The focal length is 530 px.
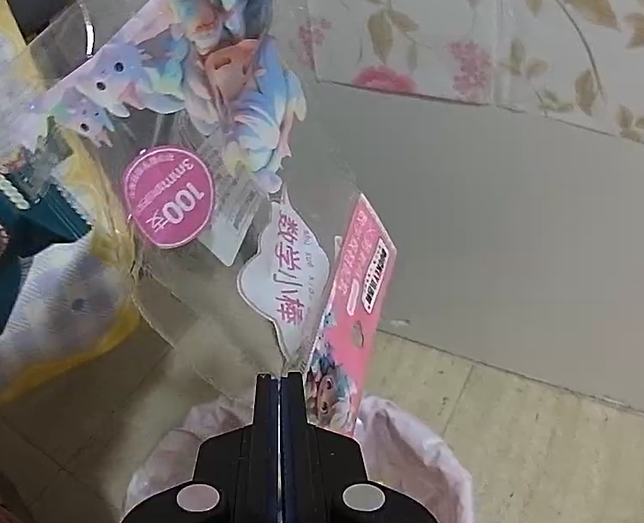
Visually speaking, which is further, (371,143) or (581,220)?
(371,143)

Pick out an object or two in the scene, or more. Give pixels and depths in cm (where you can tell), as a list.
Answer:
- wrapper (3, 234): 16.4 cm
- clear plastic toy bag (217, 157)

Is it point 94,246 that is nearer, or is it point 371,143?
point 94,246

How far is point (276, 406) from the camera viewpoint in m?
0.110

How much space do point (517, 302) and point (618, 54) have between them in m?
0.354

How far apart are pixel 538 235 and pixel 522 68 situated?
0.204m

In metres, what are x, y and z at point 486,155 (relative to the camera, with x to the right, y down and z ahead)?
(0.185, -0.117, 0.567)

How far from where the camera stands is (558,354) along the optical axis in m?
0.689

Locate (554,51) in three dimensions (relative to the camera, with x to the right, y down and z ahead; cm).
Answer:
(23.1, -20.3, 45.6)

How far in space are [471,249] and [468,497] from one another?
14.49 inches

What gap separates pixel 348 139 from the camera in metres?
0.645

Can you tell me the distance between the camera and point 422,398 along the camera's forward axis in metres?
0.747

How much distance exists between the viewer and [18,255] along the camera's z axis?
0.173 m

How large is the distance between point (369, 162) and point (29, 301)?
45.3 cm

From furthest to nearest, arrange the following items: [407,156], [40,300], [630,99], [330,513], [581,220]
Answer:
[407,156] > [581,220] > [630,99] > [40,300] > [330,513]

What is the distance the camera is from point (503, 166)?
0.564 m

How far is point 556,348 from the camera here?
2.242ft

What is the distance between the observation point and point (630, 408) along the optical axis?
2.228ft
